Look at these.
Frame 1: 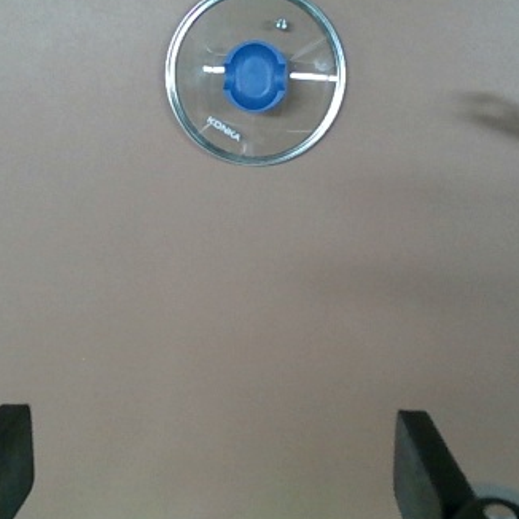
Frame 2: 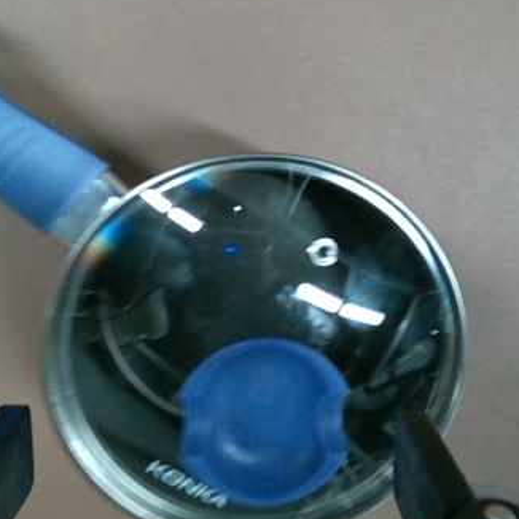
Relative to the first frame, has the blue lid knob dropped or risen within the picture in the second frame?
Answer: Dropped
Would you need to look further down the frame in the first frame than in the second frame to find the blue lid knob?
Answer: No
